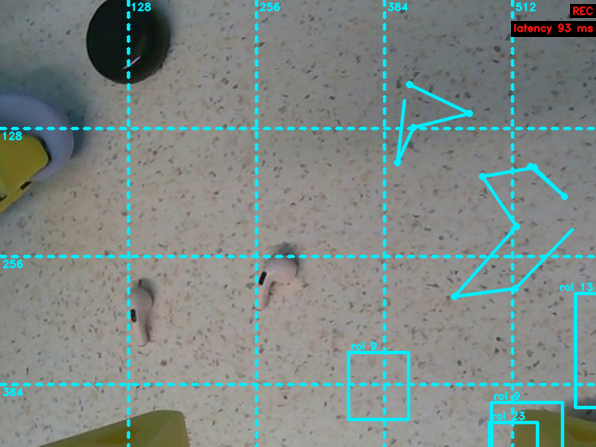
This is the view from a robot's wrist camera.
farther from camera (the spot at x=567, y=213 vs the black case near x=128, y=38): the black case near x=128, y=38
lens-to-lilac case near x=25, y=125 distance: 12 inches
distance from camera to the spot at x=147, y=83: 12 inches
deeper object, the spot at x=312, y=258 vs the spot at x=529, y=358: the spot at x=312, y=258
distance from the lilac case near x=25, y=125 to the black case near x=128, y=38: 3 inches
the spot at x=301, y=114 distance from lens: 11 inches
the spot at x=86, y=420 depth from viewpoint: 12 inches
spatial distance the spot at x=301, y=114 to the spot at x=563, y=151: 5 inches
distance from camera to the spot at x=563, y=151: 8 inches
